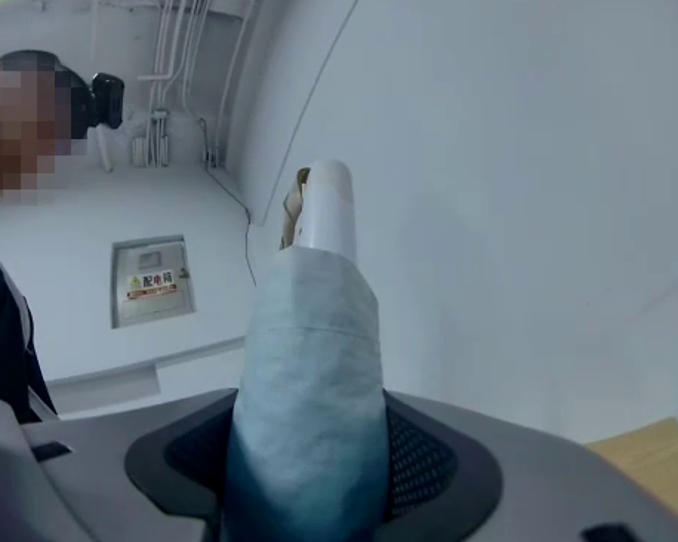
For the spot at pixel (424, 113) versus the spot at pixel (246, 119), closer to the camera is the spot at pixel (424, 113).
The camera depth at the spot at pixel (394, 381) is 28.0 in.
The z-distance from the camera to the spot at pixel (393, 208) is 25.4 in.
The spot at pixel (178, 354) lies at roughly 36.2 in from the camera.
The spot at pixel (113, 326) appears at a camera distance of 31.6 in.
Measured point to point, the spot at pixel (393, 208) and the spot at pixel (261, 179) are 41.1 in apart.
Looking through the camera, the spot at pixel (261, 179) is about 52.9 in away.
